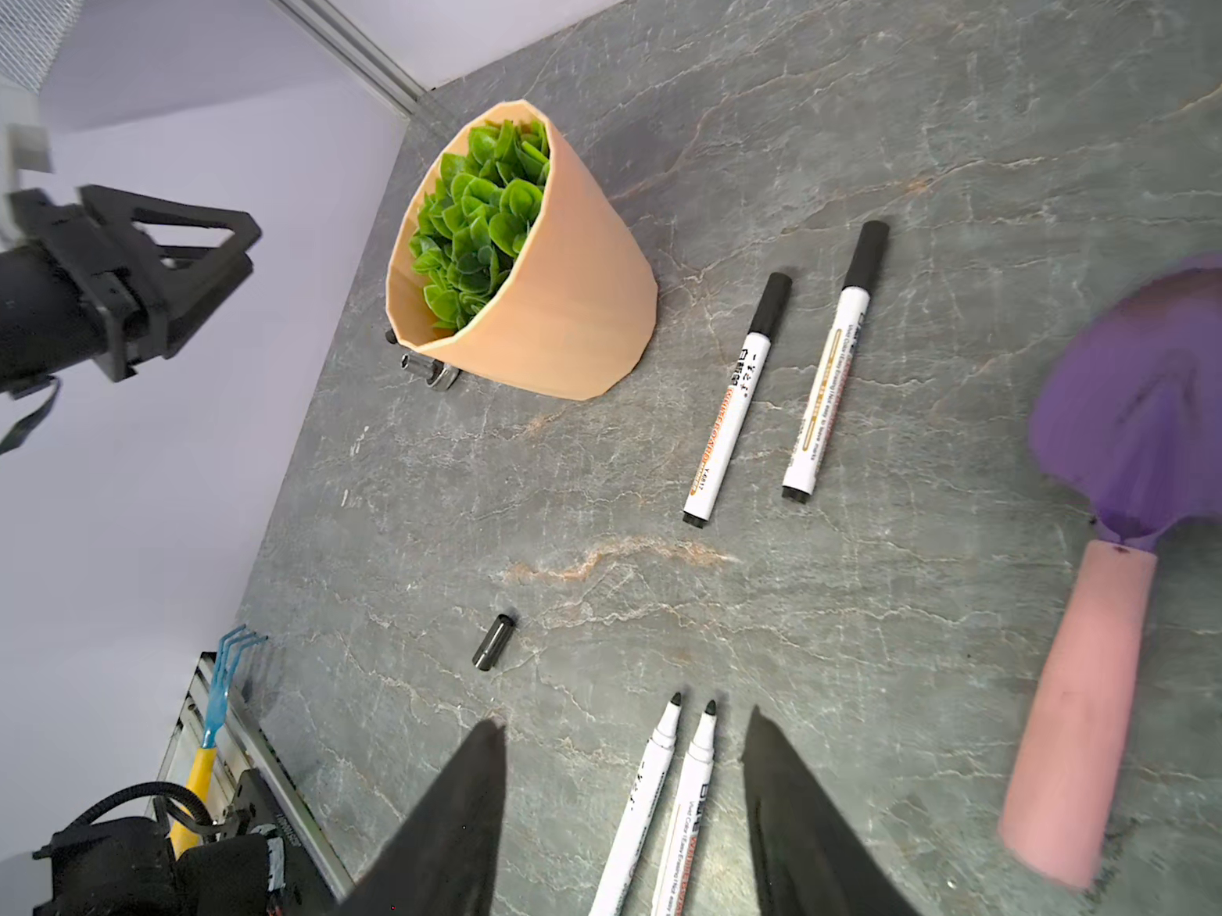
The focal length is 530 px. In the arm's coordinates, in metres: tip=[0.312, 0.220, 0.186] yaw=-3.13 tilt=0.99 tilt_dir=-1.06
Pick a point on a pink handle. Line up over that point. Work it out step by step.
Pink handle: at (1060, 793)
Going straight down, the gripper lands at: (856, 694)
Offset right in the picture ≈ 0.063 m
Offset up in the picture ≈ -0.024 m
Picture right, in the arm's axes = (cos(yaw), sin(yaw)) = (cos(-3.13), sin(-3.13)) = (-1.000, -0.012)
Picture up, in the arm's axes = (-sin(yaw), cos(yaw)) = (0.012, -1.000)
Move = offset right × picture right + offset up × picture up = 0.063 × (-1.000, -0.012) + (-0.024) × (0.012, -1.000) = (-0.063, 0.023) m
Target = tip + move = (0.312, 0.220) + (-0.063, 0.023) = (0.249, 0.243) m
Length of the move = √((-0.063)² + 0.023²) = 0.067 m
Already lined up (within 0.02 m)? 0.067 ≥ 0.02, so no
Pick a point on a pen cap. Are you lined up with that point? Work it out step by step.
Pen cap: at (861, 273)
Going straight down, the gripper lands at: (856, 694)
Offset right in the picture ≈ 0.033 m
Offset up in the picture ≈ 0.181 m
Picture right, in the arm's axes = (cos(yaw), sin(yaw)) = (cos(-3.13), sin(-3.13)) = (-1.000, -0.012)
Picture up, in the arm's axes = (-sin(yaw), cos(yaw)) = (0.012, -1.000)
Move = offset right × picture right + offset up × picture up = 0.033 × (-1.000, -0.012) + 0.181 × (0.012, -1.000) = (-0.031, -0.181) m
Target = tip + move = (0.312, 0.220) + (-0.031, -0.181) = (0.281, 0.039) m
Length of the move = √((-0.031)² + (-0.181)²) = 0.184 m
Lined up (within 0.02 m)? 0.184 ≥ 0.02, so no
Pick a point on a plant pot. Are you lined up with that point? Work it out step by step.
Plant pot: at (560, 334)
Going straight down, the gripper lands at: (856, 694)
Offset right in the picture ≈ -0.103 m
Offset up in the picture ≈ 0.164 m
Picture right, in the arm's axes = (cos(yaw), sin(yaw)) = (cos(-3.13), sin(-3.13)) = (-1.000, -0.012)
Picture up, in the arm's axes = (-sin(yaw), cos(yaw)) = (0.012, -1.000)
Move = offset right × picture right + offset up × picture up = -0.103 × (-1.000, -0.012) + 0.164 × (0.012, -1.000) = (0.105, -0.163) m
Target = tip + move = (0.312, 0.220) + (0.105, -0.163) = (0.417, 0.057) m
Length of the move = √(0.105² + (-0.163)²) = 0.194 m
Lined up (within 0.02 m)? 0.194 ≥ 0.02, so no
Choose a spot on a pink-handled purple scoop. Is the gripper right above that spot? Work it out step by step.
Pink-handled purple scoop: at (1185, 419)
Going straight down, the gripper lands at: (856, 694)
Offset right in the picture ≈ 0.119 m
Offset up in the picture ≈ 0.081 m
Picture right, in the arm's axes = (cos(yaw), sin(yaw)) = (cos(-3.13), sin(-3.13)) = (-1.000, -0.012)
Picture up, in the arm's axes = (-sin(yaw), cos(yaw)) = (0.012, -1.000)
Move = offset right × picture right + offset up × picture up = 0.119 × (-1.000, -0.012) + 0.081 × (0.012, -1.000) = (-0.118, -0.082) m
Target = tip + move = (0.312, 0.220) + (-0.118, -0.082) = (0.194, 0.138) m
Length of the move = √((-0.118)² + (-0.082)²) = 0.144 m
Lined up (within 0.02 m)? 0.144 ≥ 0.02, so no
